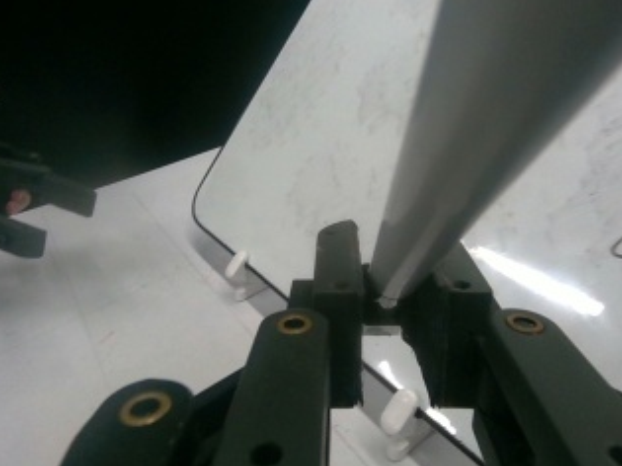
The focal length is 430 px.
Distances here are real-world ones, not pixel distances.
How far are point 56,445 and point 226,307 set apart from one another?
0.427 feet

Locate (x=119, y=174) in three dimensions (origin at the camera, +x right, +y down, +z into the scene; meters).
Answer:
(-0.268, -0.082, 0.626)

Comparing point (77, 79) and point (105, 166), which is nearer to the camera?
point (77, 79)

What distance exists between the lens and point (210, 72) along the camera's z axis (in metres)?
0.615

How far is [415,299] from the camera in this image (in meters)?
0.089

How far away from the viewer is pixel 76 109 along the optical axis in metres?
0.575

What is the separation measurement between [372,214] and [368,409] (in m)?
0.114

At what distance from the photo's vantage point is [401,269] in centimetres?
7.5

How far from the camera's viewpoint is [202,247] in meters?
0.410

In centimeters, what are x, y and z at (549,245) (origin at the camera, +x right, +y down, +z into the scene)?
(11.0, 0.6, 18.9)

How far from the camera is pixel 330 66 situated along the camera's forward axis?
34.6cm

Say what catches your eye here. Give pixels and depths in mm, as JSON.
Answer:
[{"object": "board", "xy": [340, 115], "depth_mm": 316}]

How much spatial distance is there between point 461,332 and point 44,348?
343mm

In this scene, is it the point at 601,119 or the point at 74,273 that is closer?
the point at 601,119

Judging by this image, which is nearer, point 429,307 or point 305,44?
point 429,307

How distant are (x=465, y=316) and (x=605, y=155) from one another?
164 mm

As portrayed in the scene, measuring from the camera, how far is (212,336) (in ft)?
1.018

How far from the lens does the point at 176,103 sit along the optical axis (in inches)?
24.25
